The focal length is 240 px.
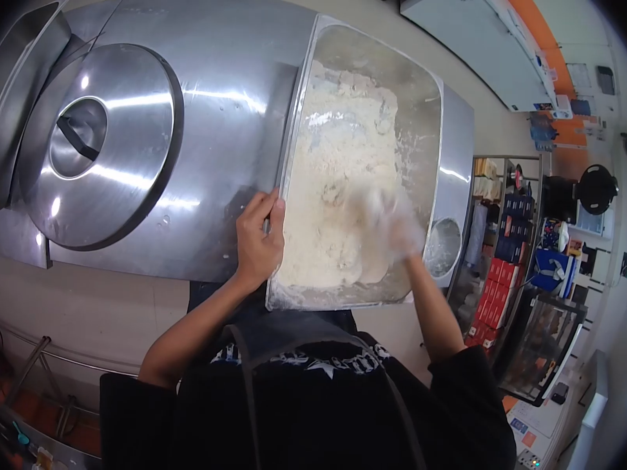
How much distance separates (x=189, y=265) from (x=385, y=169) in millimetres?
484

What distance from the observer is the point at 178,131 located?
1.202ft

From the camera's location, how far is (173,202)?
0.402 m

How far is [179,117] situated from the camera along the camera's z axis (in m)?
0.359

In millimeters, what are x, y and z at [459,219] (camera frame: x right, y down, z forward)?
(482, -56, 695)

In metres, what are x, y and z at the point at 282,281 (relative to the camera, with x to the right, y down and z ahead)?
(-0.057, 0.086, 0.436)

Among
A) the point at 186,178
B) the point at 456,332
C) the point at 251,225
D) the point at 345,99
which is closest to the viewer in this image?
the point at 251,225

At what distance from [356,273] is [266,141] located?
34.6 centimetres

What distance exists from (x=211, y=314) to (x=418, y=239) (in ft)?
1.206

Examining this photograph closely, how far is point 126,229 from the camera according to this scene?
357 mm

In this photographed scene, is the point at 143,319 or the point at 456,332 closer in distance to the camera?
the point at 456,332

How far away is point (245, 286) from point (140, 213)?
0.845 feet

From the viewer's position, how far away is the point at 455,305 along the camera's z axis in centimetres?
225.2

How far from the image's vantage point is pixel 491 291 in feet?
5.032

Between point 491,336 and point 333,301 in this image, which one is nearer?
point 333,301

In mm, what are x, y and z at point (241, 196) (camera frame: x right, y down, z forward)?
(-140, -77, 456)

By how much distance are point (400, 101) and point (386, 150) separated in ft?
0.486

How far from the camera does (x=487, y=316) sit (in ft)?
4.924

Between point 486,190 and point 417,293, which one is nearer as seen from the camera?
point 417,293

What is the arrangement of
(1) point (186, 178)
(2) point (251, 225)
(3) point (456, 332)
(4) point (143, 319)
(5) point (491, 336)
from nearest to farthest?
(2) point (251, 225), (3) point (456, 332), (1) point (186, 178), (4) point (143, 319), (5) point (491, 336)

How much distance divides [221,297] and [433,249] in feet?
2.043

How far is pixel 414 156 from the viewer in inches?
19.65

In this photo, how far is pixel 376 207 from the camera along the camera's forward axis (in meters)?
0.389
